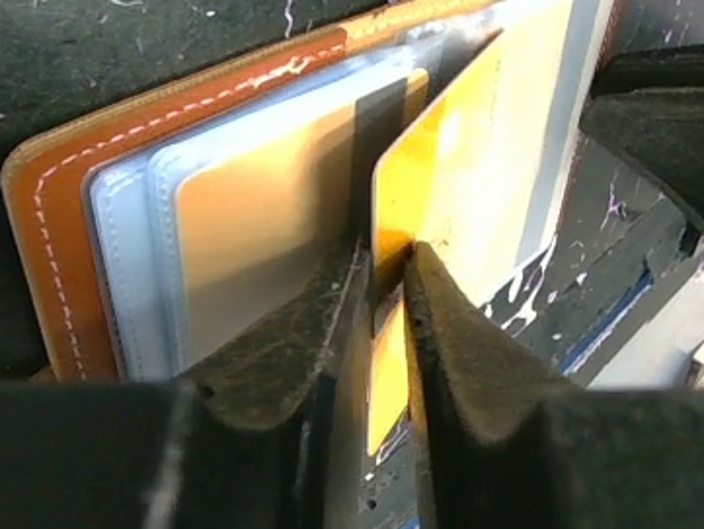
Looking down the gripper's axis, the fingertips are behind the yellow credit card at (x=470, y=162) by 27 mm.
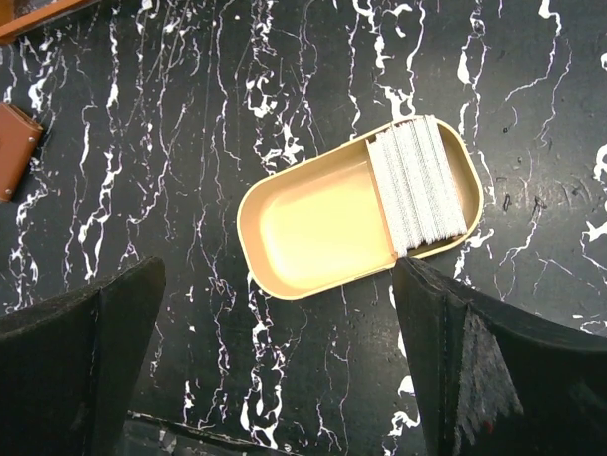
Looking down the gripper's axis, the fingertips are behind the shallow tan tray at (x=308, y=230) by 135 mm.
